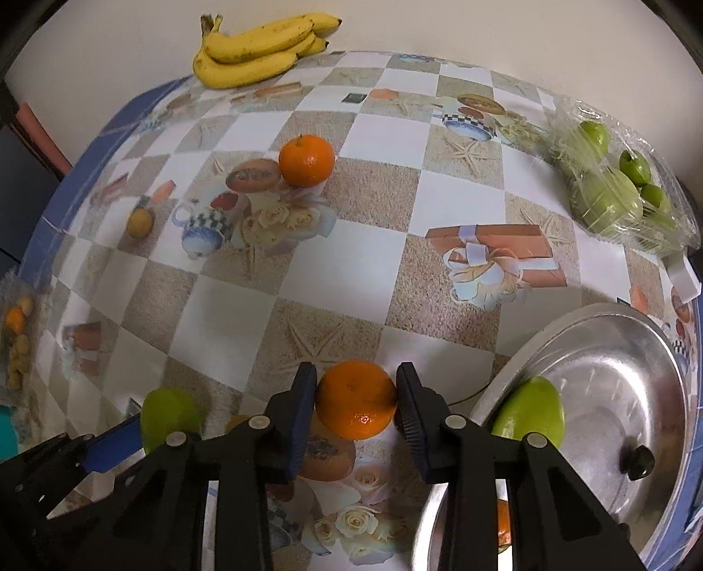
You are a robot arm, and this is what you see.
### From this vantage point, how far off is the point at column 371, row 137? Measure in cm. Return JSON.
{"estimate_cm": 21.2}

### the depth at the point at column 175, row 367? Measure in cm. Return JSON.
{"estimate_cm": 15.4}

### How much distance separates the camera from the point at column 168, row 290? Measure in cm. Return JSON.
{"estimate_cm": 17.7}

